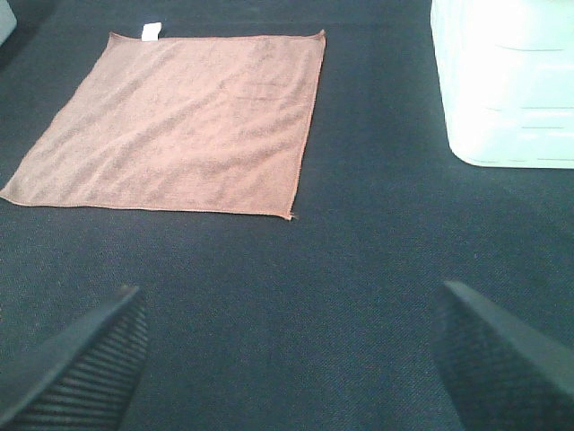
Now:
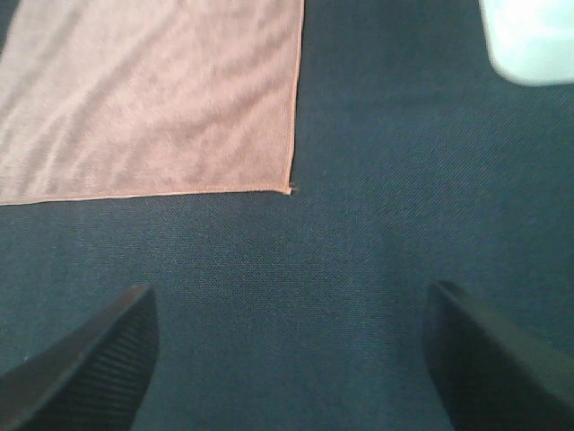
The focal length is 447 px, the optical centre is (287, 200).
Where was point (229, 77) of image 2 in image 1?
[251, 138]
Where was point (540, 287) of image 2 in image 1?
hidden
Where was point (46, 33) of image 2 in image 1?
[110, 93]
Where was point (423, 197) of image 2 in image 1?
[394, 233]
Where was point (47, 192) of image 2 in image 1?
[87, 199]
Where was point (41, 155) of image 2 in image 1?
[87, 173]
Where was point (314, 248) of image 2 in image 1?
[305, 260]
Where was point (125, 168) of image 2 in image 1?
[157, 189]
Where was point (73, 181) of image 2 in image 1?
[111, 194]
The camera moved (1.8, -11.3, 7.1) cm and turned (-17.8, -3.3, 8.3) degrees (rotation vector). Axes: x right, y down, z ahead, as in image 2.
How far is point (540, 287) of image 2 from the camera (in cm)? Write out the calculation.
Same point in image 1: hidden, so can't triangulate
Estimated depth ≈ 29.4 cm
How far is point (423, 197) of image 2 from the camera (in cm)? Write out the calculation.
Same point in image 1: (394, 233)
Lens distortion: small
Corrected for the turn = (394, 233) rotated by (17.8, 3.3, -8.3) degrees = (419, 73)
Disparity in y = 73 − 197 = -124 px
Pixels from centre = 73 − 200 = -127 px
Depth = (focal length × move down − pixels from centre × move ahead) ÷ disparity = (447 × (-11.3) − (-127) × 7.1) ÷ (-124) = (-5051.1 − (-901.7)) ÷ (-124) = -4149.4 ÷ (-124) = 33.5 cm
